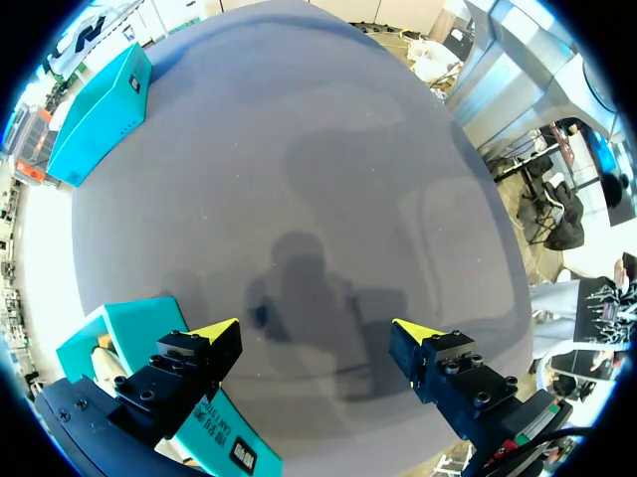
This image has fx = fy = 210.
Depth comparison of the point at (441, 170) and the point at (276, 360): the farther is the point at (441, 170).
The distance separating the point at (276, 360) and the point at (441, 170) is roughly 0.410 meters.
The straight-line distance between the point at (148, 234) and the point at (209, 268) is 0.139 meters.
Along the camera's viewing axis, the point at (209, 268) is 0.270 meters out.
The actual distance between the point at (223, 345) and the point at (380, 149) is close to 0.338 meters.
Seen from the camera, the point at (380, 149) lies further off than the point at (180, 295) by about 0.051 meters.
The estimated depth of the point at (223, 345) from the camera is 0.085 meters.
